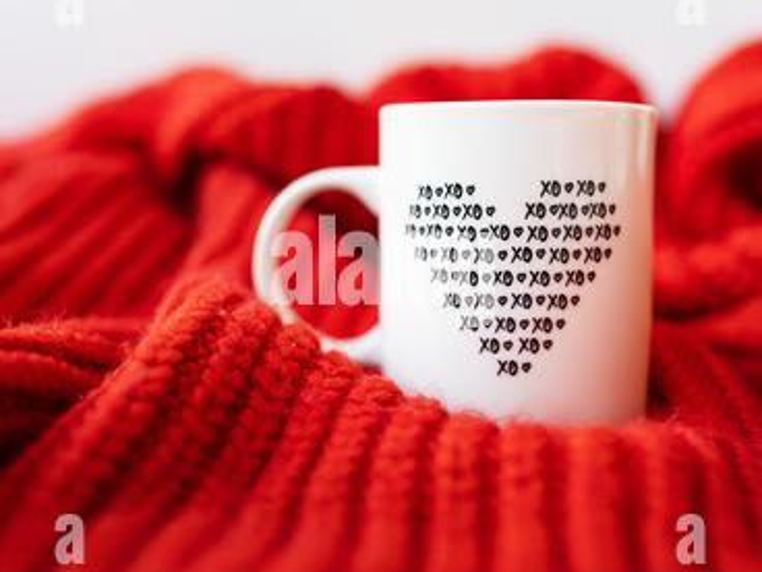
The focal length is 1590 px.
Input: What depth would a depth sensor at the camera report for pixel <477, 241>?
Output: About 17.6 inches.
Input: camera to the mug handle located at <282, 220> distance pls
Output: About 20.2 inches.
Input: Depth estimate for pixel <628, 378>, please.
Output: About 18.3 inches.
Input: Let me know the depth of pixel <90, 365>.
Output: About 17.3 inches.
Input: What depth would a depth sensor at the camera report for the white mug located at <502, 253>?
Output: About 17.6 inches.
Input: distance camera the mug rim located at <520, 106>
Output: About 17.4 inches.
